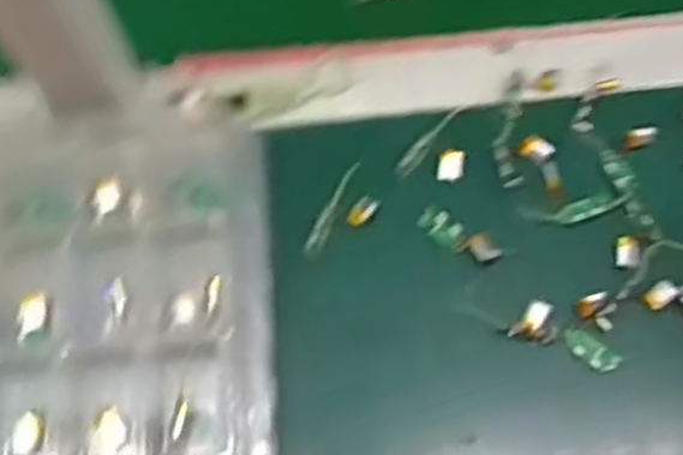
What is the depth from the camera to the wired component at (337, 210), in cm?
51.0
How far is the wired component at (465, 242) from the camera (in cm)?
50.6
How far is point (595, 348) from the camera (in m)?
0.473
